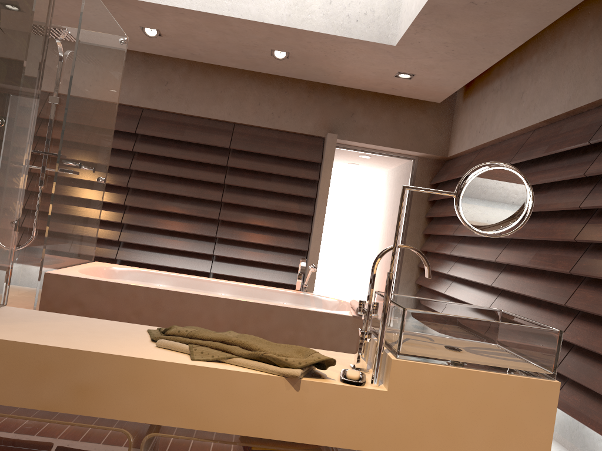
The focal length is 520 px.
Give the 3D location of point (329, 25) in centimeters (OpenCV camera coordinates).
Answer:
(22, -155, 404)

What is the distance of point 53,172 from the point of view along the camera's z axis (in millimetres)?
3872

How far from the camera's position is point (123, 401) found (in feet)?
4.00

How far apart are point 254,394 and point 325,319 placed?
1.90 m

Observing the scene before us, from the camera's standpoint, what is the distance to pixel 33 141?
3864 mm

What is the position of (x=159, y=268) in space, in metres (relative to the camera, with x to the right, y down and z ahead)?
(-1.49, 0.46, 5.50)

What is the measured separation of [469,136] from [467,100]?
475 mm

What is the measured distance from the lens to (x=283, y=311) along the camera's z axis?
10.2 feet

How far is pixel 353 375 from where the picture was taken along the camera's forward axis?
4.22ft

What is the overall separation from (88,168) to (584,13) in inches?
135

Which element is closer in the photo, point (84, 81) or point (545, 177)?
point (84, 81)

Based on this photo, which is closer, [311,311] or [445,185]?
[311,311]

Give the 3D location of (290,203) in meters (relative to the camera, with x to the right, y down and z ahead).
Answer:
(-0.12, -0.23, 5.56)

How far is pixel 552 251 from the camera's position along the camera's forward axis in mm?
3314

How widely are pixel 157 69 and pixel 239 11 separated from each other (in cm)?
183

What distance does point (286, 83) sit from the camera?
5586 mm

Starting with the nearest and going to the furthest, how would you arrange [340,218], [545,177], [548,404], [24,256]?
[548,404] < [545,177] < [24,256] < [340,218]

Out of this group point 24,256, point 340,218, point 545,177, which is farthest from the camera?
point 340,218

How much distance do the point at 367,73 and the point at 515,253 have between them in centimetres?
215

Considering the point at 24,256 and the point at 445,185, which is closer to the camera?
the point at 24,256

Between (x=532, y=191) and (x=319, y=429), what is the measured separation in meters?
0.76

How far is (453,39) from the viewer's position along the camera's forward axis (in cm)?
378

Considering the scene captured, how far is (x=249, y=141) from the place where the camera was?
5.54 meters
